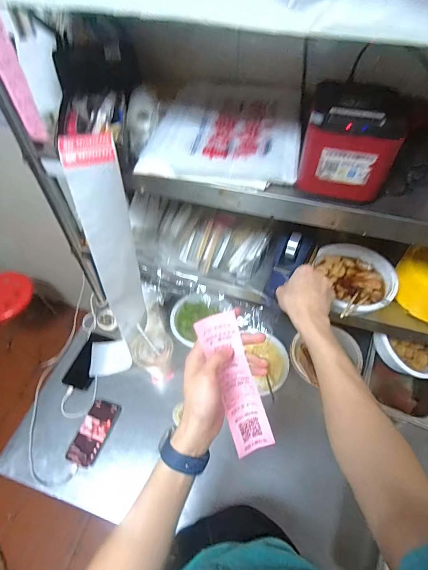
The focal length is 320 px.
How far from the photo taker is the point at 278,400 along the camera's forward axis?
79.5 cm

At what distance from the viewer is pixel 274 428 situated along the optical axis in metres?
0.78

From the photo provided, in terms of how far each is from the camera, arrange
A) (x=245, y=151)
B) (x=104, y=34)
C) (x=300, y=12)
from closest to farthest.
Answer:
(x=300, y=12) < (x=245, y=151) < (x=104, y=34)

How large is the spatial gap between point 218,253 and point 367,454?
19.75 inches

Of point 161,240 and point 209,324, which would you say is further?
point 161,240

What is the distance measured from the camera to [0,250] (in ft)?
5.96

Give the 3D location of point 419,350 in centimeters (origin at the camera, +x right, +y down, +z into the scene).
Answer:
(46.5, 14.9, 73.1)

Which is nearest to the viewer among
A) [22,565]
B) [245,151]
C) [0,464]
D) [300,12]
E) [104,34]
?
[300,12]

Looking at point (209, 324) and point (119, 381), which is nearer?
point (209, 324)

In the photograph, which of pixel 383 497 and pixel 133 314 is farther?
pixel 133 314

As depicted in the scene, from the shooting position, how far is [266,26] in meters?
0.35

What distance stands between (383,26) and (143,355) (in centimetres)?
72.4

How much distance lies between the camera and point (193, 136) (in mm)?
566

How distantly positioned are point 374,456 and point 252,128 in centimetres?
52.5

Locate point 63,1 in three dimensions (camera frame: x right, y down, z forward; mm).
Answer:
(-176, -331, 387)

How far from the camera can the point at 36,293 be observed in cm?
182.6

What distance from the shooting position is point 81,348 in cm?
87.6

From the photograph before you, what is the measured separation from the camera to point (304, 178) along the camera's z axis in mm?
479

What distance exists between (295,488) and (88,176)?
741 mm

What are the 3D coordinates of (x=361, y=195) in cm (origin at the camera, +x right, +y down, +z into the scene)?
(21.3, -12.9, 47.3)

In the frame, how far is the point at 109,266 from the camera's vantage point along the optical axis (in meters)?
0.61

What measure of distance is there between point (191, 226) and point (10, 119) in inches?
15.42

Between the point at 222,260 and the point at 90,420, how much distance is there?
1.603 feet
